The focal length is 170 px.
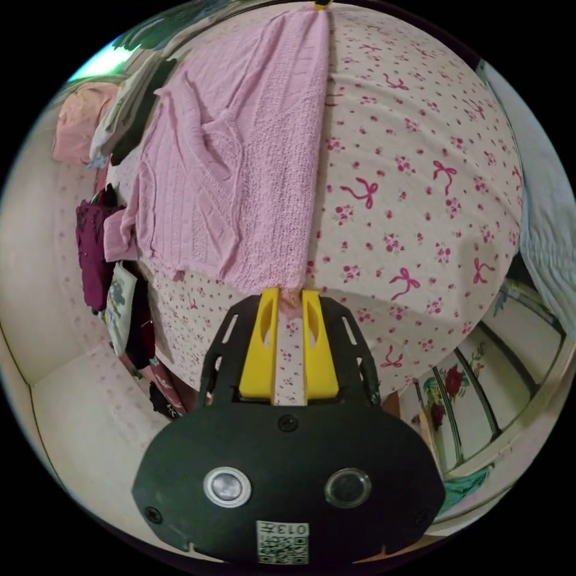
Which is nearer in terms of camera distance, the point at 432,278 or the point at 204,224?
the point at 432,278

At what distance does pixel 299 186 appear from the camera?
141mm

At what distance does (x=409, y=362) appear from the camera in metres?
0.15

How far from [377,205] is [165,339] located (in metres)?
0.53

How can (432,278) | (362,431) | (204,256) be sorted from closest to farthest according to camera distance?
(362,431), (432,278), (204,256)

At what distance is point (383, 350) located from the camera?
0.16 m

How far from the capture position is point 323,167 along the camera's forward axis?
0.427 ft

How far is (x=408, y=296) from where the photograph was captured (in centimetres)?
13.6

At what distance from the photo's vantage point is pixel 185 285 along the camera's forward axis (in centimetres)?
25.8

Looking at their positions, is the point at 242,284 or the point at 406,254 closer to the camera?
the point at 406,254

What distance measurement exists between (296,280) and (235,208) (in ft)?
0.36

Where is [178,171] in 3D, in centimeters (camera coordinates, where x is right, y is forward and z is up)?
(-17.4, 18.7, 18.7)

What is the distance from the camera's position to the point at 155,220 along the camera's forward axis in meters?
0.24

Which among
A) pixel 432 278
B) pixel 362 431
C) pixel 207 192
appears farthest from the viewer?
pixel 207 192

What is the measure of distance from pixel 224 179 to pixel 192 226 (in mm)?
82

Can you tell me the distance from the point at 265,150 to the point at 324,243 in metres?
0.12

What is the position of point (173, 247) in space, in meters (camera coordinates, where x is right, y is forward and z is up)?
(-0.196, 0.236, 0.074)

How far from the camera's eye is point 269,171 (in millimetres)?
147

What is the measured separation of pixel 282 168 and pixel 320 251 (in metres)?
0.09

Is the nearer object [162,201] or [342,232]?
[342,232]

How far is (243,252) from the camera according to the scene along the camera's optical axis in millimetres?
191

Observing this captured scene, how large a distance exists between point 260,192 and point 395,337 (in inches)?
8.18

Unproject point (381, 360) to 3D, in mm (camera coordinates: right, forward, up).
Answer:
(102, 165, -77)
